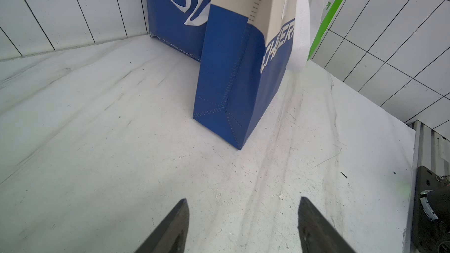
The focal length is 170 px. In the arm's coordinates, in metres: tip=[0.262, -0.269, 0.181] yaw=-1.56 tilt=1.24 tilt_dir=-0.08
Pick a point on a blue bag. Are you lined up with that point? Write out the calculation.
Blue bag: pixel (256, 42)
Spot straight below the gripper: (207, 245)
Error right in the picture ≈ 0.018 m
Error up in the picture ≈ 0.152 m
Picture right, in the arm's axes = (cos(yaw), sin(yaw)) = (cos(-1.56), sin(-1.56)) = (0.011, -1.000)
Picture up, in the arm's axes = (-sin(yaw), cos(yaw)) = (1.000, 0.011)
Move = error right * picture right + error up * picture up = 0.018 * (0.011, -1.000) + 0.152 * (1.000, 0.011) = (0.152, -0.016) m
Goal = tip + move = (0.262, -0.269) + (0.152, -0.016) = (0.414, -0.285) m
Length of the move = sqrt(0.152^2 + (-0.016)^2) = 0.153 m
Lined up (within 0.02 m)? 0.153 >= 0.02, so no
